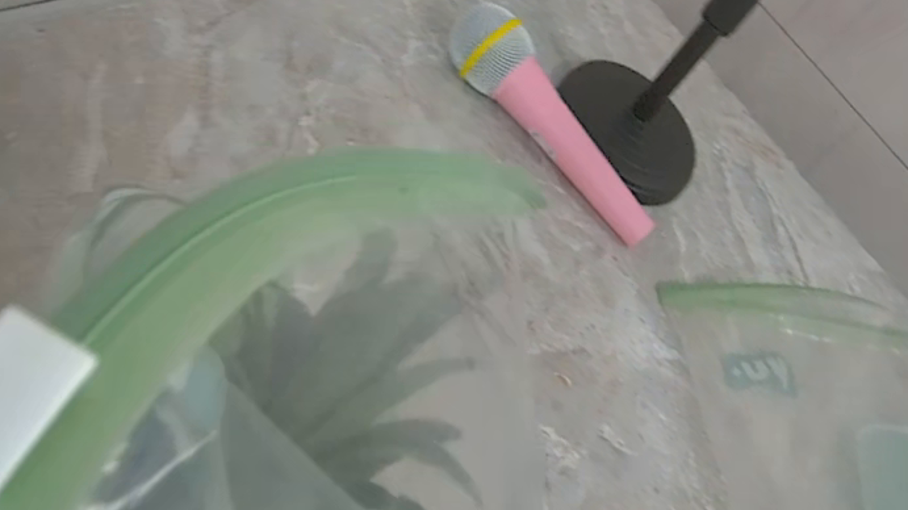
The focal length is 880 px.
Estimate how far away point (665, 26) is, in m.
0.74
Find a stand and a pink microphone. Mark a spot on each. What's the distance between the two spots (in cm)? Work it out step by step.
Stand: pixel (623, 111), depth ≈ 62.2 cm
Pink microphone: pixel (492, 45), depth ≈ 55.6 cm
Offset in the image plane ≈ 9.6 cm
Depth offset = 62.2 - 55.6 = 6.6 cm
Total distance = sqrt(offset in the image plane^2 + depth offset^2) = sqrt(9.6^2 + 6.6^2) = 11.6 cm
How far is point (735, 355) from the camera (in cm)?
55.6
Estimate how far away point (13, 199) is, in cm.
38.9
